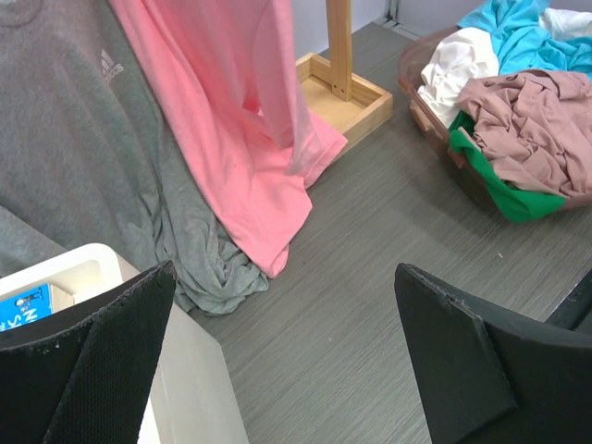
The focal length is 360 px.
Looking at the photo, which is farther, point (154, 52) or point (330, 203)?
point (330, 203)

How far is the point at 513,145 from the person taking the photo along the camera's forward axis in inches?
20.30

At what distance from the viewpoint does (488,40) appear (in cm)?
62.9

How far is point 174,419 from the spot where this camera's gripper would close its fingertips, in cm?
19.3

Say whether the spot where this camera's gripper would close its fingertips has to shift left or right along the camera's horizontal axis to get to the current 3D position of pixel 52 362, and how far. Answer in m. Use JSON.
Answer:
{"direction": "left", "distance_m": 0.045}

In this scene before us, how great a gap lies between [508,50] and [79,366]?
76.5 cm

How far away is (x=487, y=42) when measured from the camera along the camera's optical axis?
2.064 ft

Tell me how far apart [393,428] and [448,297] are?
16.22 inches

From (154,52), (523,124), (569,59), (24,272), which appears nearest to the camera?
(24,272)

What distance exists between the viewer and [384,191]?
2.074 ft

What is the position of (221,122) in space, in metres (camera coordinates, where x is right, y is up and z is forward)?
(-0.120, 0.161, 0.575)

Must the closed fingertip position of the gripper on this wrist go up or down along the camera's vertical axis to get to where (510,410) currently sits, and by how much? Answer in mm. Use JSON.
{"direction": "down", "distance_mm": 20}

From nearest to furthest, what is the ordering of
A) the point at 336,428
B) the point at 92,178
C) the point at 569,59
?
1. the point at 92,178
2. the point at 336,428
3. the point at 569,59

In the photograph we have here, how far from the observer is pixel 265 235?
567 millimetres

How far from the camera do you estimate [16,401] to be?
0.06 metres

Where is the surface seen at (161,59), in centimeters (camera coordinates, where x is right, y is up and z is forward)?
(-18.6, 22.6, 49.5)

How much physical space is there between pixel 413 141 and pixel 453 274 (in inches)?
10.88

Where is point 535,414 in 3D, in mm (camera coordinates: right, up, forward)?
(45, -36, 68)

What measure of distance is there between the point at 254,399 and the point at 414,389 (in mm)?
207

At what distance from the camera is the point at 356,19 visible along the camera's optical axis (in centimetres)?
91.7

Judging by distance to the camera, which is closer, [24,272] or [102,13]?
[24,272]

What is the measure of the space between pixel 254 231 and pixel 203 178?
0.12 meters

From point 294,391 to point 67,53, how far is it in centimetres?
47.6

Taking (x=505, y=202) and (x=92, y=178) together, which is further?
(x=505, y=202)

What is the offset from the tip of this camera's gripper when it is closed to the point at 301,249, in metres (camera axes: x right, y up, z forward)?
(0.010, -0.023, 0.442)

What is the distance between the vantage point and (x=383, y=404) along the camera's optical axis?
454mm

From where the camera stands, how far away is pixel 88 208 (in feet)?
1.30
